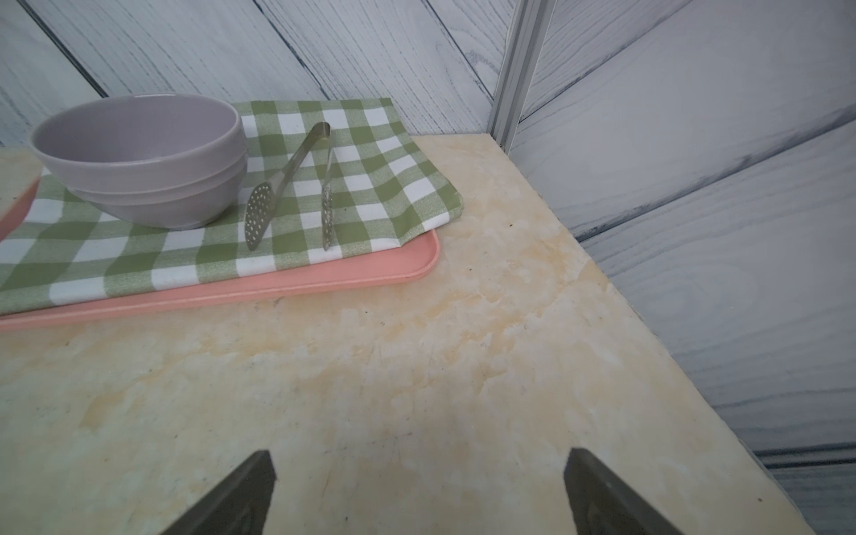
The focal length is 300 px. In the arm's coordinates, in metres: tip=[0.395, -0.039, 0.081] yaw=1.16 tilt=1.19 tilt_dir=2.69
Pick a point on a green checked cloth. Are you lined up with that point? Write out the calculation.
Green checked cloth: pixel (393, 185)
Spot straight below the gripper: (410, 491)
Offset right in the picture ≈ -0.024 m
Offset up in the picture ≈ 0.218 m
Picture right, in the arm's axes = (cos(yaw), sin(yaw)) = (cos(1.16), sin(1.16)) = (0.399, 0.917)
Picture up, in the arm's axes = (-sin(yaw), cos(yaw)) = (-0.917, 0.399)
Move = offset right × picture right + offset up × picture up = -0.024 × (0.399, 0.917) + 0.218 × (-0.917, 0.399) = (-0.209, 0.065) m
New position = tip + move = (0.395, -0.039) + (-0.209, 0.065) = (0.186, 0.026) m
Length of the move = √((-0.209)² + 0.065²) = 0.219 m
Lined up (within 0.02 m)? 0.219 ≥ 0.02, so no
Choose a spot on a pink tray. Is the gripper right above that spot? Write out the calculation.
Pink tray: pixel (323, 287)
Spot straight below the gripper: (410, 491)
Offset right in the picture ≈ -0.064 m
Offset up in the picture ≈ 0.106 m
Picture right, in the arm's axes = (cos(yaw), sin(yaw)) = (cos(1.16), sin(1.16)) = (0.399, 0.917)
Picture up, in the arm's axes = (-sin(yaw), cos(yaw)) = (-0.917, 0.399)
Move = offset right × picture right + offset up × picture up = -0.064 × (0.399, 0.917) + 0.106 × (-0.917, 0.399) = (-0.123, -0.016) m
New position = tip + move = (0.395, -0.039) + (-0.123, -0.016) = (0.272, -0.055) m
Length of the move = √((-0.123)² + (-0.016)²) = 0.124 m
Lined up (within 0.02 m)? 0.124 ≥ 0.02, so no
